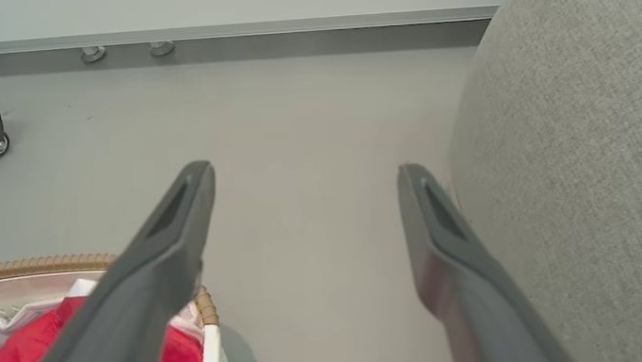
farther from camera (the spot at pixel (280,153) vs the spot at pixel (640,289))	The spot at pixel (280,153).
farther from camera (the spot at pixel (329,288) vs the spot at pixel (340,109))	The spot at pixel (340,109).
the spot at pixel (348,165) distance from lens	55 cm.
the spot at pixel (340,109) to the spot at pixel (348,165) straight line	9 cm.
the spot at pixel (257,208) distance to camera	52 cm.
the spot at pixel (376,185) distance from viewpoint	53 cm.
